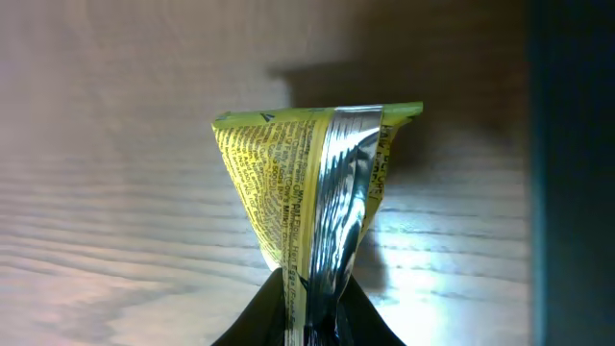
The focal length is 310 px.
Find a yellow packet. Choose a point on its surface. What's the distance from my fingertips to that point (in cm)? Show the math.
Where the fingertips would meet: at (306, 283), depth ≈ 9.5 cm
Yellow packet: at (306, 154), depth ≈ 7.5 cm
Forward = object depth - fingertip depth = 7.5 - 9.5 = -2.0 cm
Right of the fingertips ≈ 0.0 cm
Down from the fingertips ≈ -3.8 cm
Straight-line distance = sqrt(forward^2 + right^2 + down^2) = sqrt((-2.0)^2 + 0.0^2 + (-3.8)^2) = 4.3 cm
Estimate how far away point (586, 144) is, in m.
0.098
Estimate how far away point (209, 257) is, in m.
0.145
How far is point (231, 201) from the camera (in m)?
0.133
